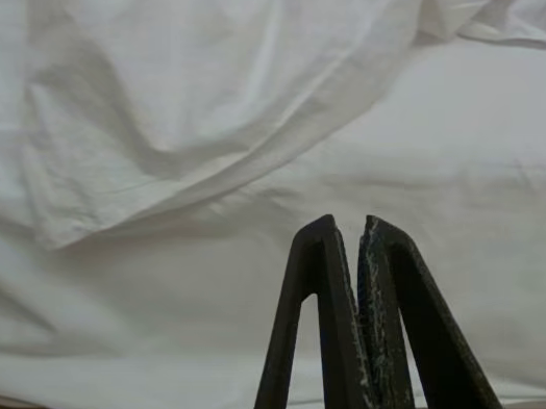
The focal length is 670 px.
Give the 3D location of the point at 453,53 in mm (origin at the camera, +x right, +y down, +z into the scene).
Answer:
(140, -115, 526)

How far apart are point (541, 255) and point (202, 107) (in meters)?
0.273

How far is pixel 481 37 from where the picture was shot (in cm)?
54.1

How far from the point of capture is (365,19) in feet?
1.512

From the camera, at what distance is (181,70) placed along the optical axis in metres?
0.457

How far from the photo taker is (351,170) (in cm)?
47.8

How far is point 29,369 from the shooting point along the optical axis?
0.563 m

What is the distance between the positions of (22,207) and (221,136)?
0.159 metres

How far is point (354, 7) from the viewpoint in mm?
461

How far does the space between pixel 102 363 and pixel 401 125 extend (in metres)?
0.322

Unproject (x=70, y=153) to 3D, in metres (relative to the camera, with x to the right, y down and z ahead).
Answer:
(-0.137, -0.034, 0.472)

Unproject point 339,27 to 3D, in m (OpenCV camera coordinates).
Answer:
(0.044, -0.116, 0.457)

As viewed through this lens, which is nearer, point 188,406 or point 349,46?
point 349,46

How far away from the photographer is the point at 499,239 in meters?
0.496

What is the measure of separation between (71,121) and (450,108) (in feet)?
0.873

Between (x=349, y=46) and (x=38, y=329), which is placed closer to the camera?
(x=349, y=46)

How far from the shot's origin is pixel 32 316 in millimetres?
541

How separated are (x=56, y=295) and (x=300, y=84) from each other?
256 millimetres

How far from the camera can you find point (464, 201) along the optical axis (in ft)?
1.588

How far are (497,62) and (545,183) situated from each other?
4.11 inches
